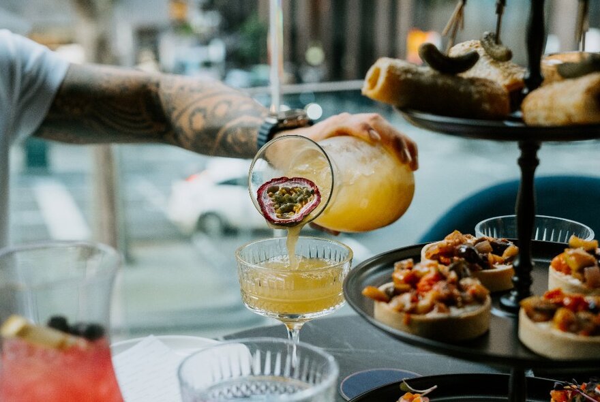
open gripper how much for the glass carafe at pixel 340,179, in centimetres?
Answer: 8.3 centimetres.
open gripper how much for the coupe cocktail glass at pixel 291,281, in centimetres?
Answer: 8.9 centimetres.
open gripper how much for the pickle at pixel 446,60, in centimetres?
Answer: 1.2 centimetres.
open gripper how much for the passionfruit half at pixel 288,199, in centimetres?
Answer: 5.2 centimetres.
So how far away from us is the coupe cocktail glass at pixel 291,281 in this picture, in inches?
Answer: 34.7 inches.
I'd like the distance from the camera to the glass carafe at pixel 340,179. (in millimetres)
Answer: 924 millimetres.
